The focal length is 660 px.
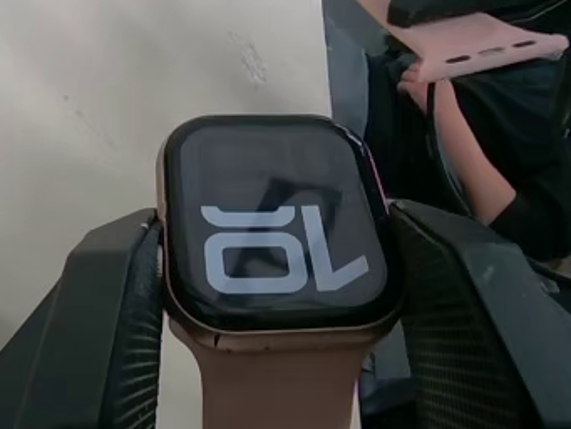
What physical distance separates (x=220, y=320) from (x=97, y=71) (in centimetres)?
13.2

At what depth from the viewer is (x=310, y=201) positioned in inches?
4.02

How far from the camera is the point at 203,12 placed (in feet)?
0.917

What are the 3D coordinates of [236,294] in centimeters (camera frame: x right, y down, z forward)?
(-0.7, 1.1, 9.0)

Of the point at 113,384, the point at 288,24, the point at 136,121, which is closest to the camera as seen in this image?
the point at 113,384

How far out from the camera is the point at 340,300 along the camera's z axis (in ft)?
0.302

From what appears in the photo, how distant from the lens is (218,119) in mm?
110

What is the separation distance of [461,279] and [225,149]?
45 mm

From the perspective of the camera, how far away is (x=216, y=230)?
0.316 feet

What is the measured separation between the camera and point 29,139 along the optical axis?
16.0 centimetres

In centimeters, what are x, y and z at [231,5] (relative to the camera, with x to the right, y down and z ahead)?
(-2.6, -10.0, 30.9)

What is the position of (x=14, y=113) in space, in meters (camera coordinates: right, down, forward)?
(-0.069, -0.025, 0.160)

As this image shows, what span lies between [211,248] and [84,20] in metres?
0.136

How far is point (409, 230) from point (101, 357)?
47mm

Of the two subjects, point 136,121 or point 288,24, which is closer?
point 136,121

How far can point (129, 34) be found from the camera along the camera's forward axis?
22.0 centimetres

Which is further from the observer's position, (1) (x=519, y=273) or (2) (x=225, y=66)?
(2) (x=225, y=66)

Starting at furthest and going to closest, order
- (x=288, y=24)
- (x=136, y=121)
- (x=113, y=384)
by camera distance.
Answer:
(x=288, y=24)
(x=136, y=121)
(x=113, y=384)

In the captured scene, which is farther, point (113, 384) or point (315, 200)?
point (315, 200)

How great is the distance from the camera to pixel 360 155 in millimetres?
109

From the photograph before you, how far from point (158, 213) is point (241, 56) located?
0.210 m

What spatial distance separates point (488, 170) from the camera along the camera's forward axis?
40.12 inches
